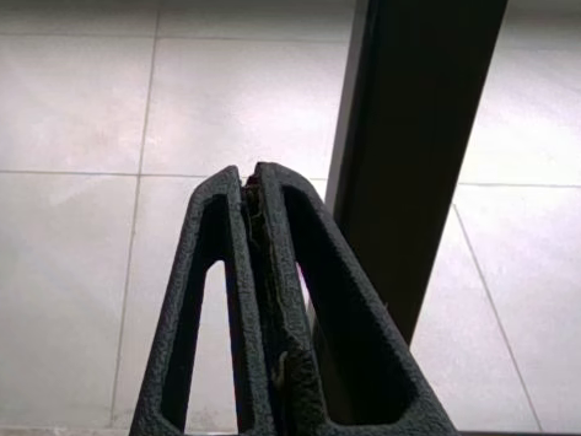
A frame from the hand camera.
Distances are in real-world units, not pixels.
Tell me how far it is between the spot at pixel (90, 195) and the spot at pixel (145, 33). 0.58 m.
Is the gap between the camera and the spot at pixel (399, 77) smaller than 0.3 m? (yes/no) No.
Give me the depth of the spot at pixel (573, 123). 1.78 m.
